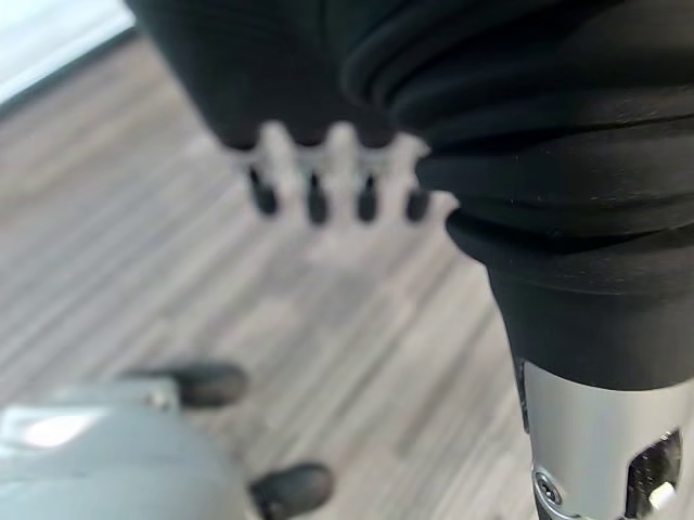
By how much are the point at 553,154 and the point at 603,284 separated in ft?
0.097

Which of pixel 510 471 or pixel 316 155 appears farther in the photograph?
pixel 510 471

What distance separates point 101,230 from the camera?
1.845 feet

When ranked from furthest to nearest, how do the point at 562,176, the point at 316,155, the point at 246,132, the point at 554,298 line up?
the point at 316,155 → the point at 246,132 → the point at 554,298 → the point at 562,176

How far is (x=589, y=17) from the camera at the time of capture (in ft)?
0.177

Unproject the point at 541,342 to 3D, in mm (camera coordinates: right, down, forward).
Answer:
(53, 18, 97)

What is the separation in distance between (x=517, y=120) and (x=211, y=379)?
0.537m

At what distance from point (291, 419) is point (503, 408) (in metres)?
0.346

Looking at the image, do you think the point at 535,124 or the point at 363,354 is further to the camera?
the point at 363,354

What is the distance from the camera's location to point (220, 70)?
8.9cm

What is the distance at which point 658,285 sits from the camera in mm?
71

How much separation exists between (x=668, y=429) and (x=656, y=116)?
0.319 feet

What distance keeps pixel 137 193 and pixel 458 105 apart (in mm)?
664

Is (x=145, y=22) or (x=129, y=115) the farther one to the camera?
(x=129, y=115)

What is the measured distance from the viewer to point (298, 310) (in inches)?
22.16

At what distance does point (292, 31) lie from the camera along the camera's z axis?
79mm

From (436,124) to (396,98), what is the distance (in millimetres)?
11

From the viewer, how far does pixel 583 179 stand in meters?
0.065

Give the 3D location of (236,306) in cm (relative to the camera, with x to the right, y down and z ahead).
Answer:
(-19.1, 4.3, 55.2)

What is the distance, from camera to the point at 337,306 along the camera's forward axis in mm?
575

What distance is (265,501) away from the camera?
1.496ft

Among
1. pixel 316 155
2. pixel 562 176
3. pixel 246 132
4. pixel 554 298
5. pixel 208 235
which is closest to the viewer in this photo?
pixel 562 176

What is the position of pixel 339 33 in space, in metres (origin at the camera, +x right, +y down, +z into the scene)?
(-0.003, -0.055, 0.075)
